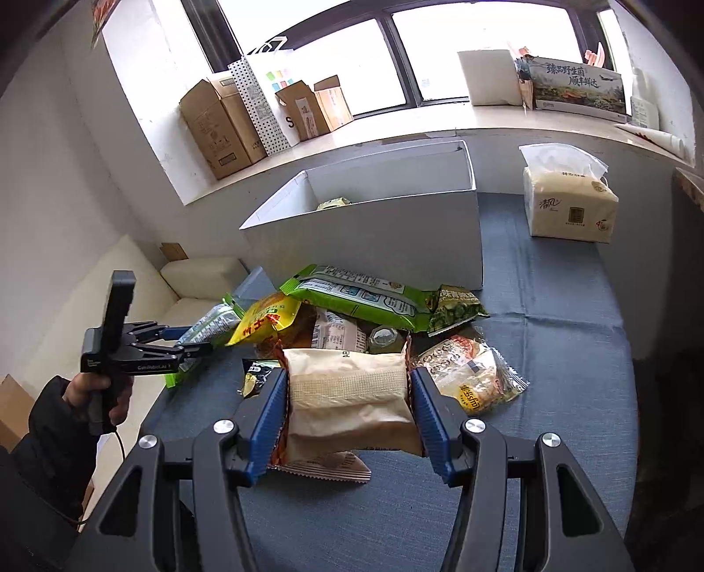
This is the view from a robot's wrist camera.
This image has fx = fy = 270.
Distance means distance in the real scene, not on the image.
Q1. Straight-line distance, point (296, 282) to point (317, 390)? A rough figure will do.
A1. 195 mm

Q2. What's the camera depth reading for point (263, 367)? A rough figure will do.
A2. 239 mm

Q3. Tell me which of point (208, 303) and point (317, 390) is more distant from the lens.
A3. Point (208, 303)

